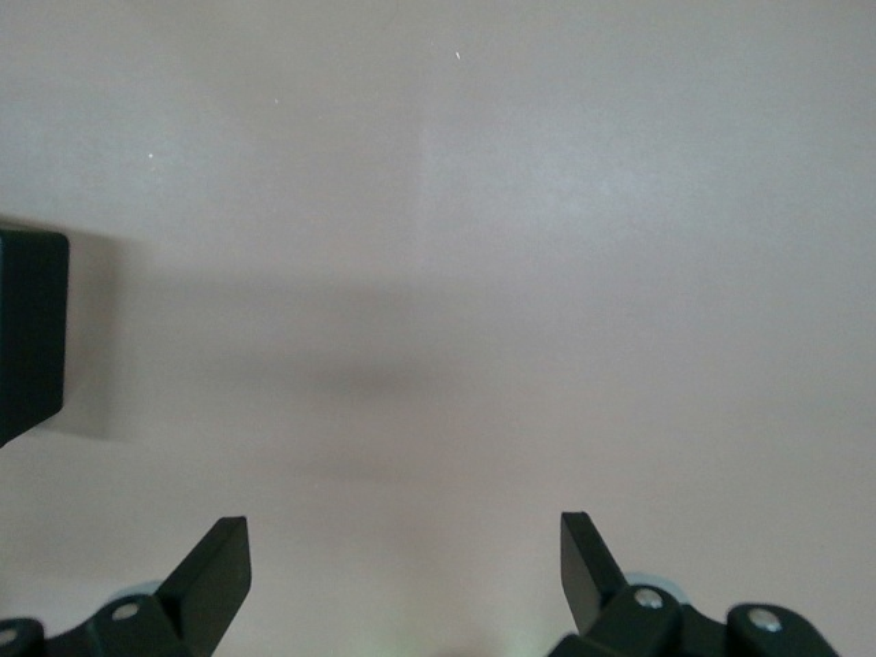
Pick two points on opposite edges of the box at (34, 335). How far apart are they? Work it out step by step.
Real span ≈ 22.3 cm
Edges: (34, 229), (34, 426)
Span in pixels = 426 - 229 = 197 px
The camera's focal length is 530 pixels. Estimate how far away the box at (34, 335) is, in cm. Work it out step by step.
Distance = focal length × real span / span in pixels = 530 × 22.3 / 197 = 60.0 cm
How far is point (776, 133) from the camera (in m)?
0.530
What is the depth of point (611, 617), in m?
0.101
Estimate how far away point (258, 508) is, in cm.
65.4
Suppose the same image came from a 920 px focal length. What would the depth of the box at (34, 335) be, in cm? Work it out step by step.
Distance = focal length × real span / span in pixels = 920 × 22.3 / 197 = 104.1 cm
